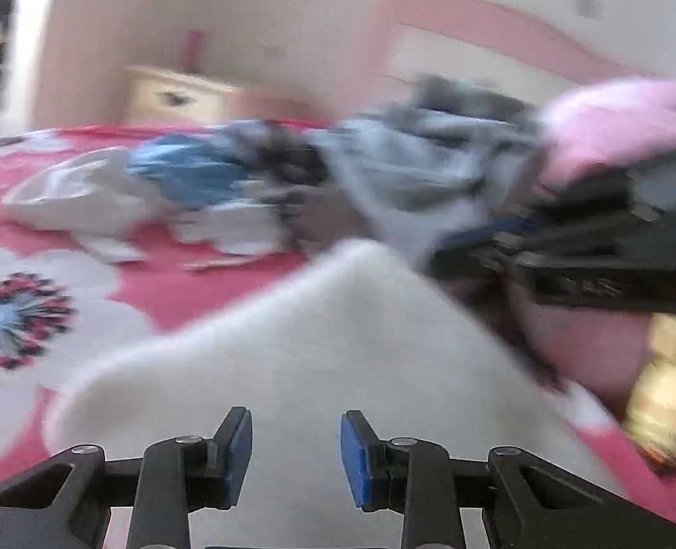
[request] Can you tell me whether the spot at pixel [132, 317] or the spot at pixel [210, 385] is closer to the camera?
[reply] spot at pixel [210, 385]
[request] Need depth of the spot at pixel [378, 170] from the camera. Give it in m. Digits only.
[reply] 0.473
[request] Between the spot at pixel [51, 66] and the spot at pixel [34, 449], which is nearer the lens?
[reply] spot at pixel [34, 449]
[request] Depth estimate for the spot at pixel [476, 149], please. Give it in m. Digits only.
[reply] 0.464
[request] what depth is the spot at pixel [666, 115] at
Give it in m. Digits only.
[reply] 0.380
